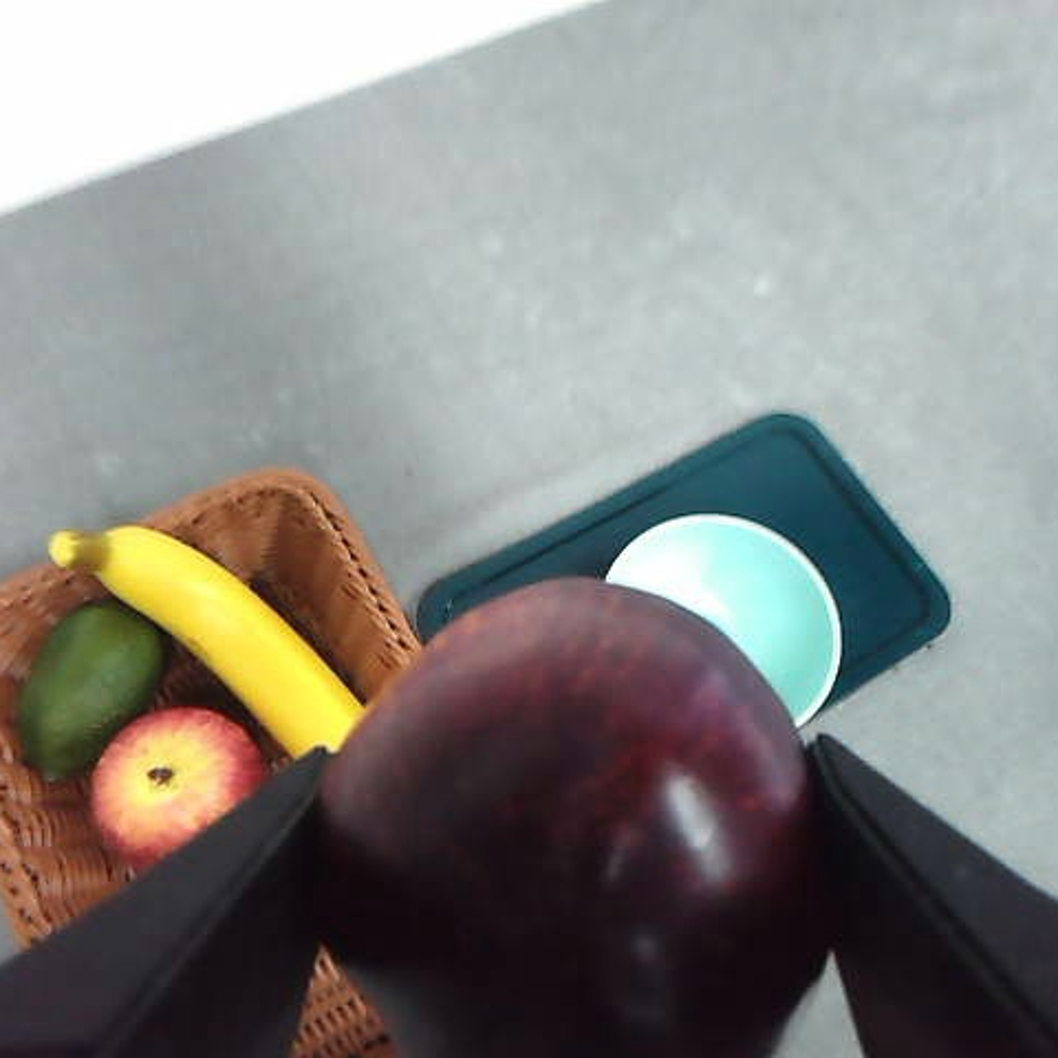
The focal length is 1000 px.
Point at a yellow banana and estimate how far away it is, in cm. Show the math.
Position in the image: (170, 583)
Opposite edges: (189, 648), (243, 581)
Apparent span = √((243 − 189)² + (648 − 581)²) = 86 px
Physical span ≈ 4.0 cm
Depth = focal length × physical span ÷ apparent span = 1000 × 4.0 ÷ 86 = 46.5 cm
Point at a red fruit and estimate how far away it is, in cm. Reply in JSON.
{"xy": [179, 765], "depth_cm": 42.0}
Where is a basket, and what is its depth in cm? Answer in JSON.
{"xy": [274, 527], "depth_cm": 51.4}
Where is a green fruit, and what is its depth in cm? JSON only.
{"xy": [98, 671], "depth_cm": 44.8}
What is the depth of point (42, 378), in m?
0.59
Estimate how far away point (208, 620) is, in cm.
45.9
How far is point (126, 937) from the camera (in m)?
0.08
